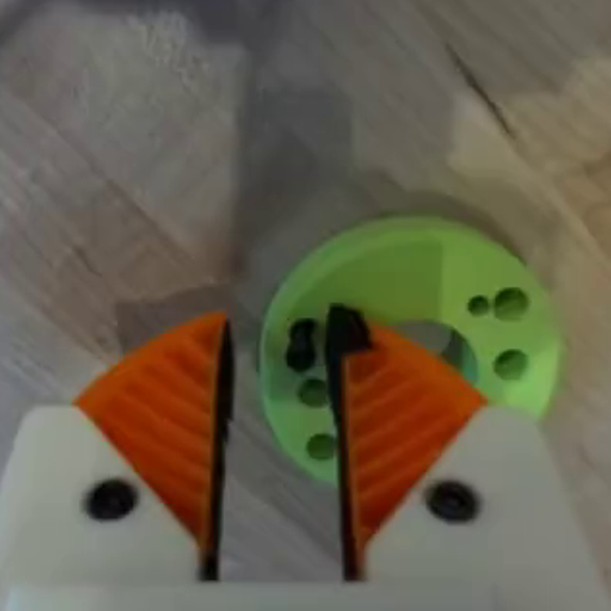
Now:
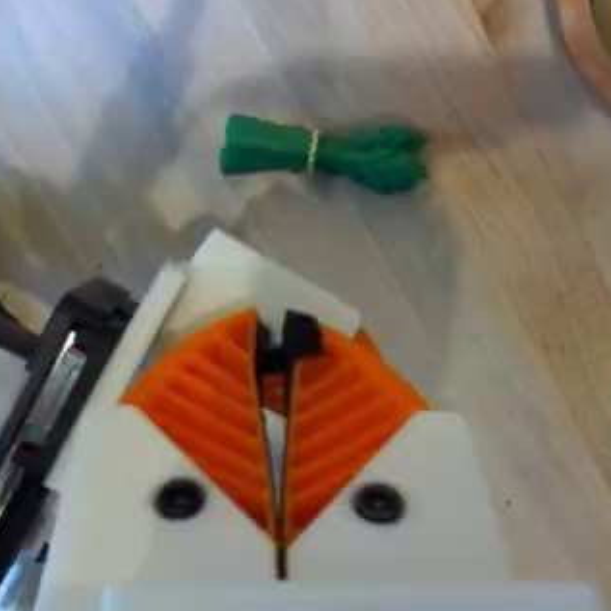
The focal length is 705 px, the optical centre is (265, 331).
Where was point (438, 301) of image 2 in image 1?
out of view
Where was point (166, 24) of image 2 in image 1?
out of view
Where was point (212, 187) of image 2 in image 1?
out of view
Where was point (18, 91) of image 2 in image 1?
out of view
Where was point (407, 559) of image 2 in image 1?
on the gripper
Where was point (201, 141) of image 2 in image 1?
out of view
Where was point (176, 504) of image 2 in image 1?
on the gripper
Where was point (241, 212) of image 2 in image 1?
out of view
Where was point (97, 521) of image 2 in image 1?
on the gripper
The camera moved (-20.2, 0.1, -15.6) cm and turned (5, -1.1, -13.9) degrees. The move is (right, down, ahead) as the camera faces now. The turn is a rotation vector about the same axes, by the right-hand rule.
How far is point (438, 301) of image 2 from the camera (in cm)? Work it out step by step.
Same point in image 1: out of view, so can't triangulate
Depth by eye ≈ 37.6 cm
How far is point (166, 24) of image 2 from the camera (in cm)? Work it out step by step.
Same point in image 1: out of view, so can't triangulate
Depth by eye ≈ 35.1 cm
